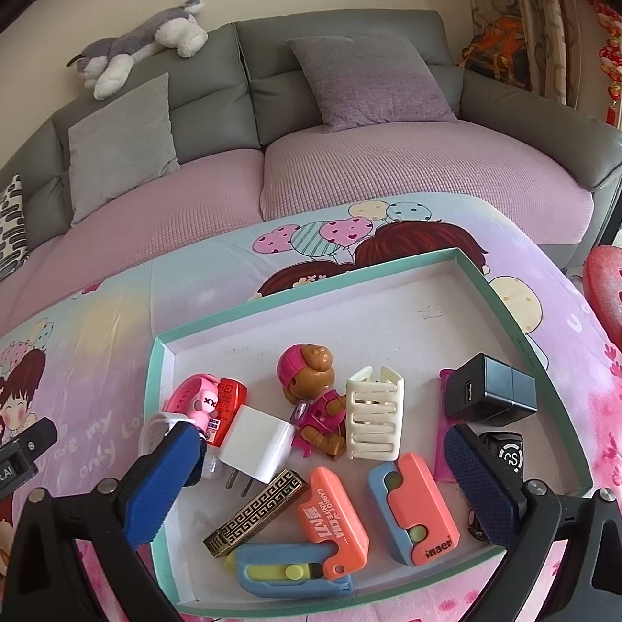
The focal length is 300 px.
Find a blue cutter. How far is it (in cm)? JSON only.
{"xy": [285, 571], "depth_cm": 13.5}
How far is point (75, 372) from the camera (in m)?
0.27
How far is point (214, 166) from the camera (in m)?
0.63
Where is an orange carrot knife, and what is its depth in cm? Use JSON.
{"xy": [332, 520], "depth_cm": 14.6}
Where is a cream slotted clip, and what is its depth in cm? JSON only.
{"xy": [374, 413], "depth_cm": 15.6}
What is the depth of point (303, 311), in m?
0.26
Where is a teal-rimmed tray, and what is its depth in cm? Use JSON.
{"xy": [457, 307], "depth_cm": 23.9}
